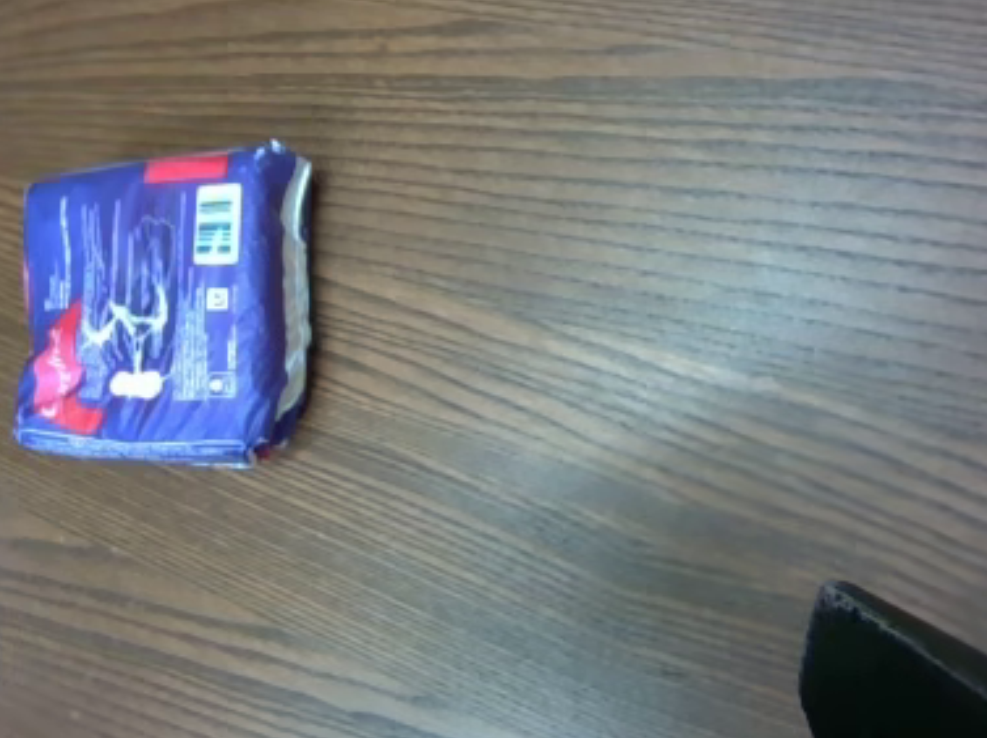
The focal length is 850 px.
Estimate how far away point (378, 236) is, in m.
0.378
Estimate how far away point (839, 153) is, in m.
0.315
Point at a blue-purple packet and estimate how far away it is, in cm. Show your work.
Pixel: (166, 239)
Edges: (159, 462), (172, 159)
Size in the image = √((172 - 159)² + (462 - 159)²) = 303 px
True size ≈ 12.3 cm
Distance from the camera = focal length · true size / size in the image = 850 · 12.3 / 303 = 34.5 cm
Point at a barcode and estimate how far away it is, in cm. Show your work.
Pixel: (218, 197)
Edges: (217, 184), (217, 263)
Size in the image = 263 - 184 = 79 px
True size ≈ 3.2 cm
Distance from the camera = focal length · true size / size in the image = 850 · 3.2 / 79 = 34.4 cm
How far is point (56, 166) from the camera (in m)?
0.446
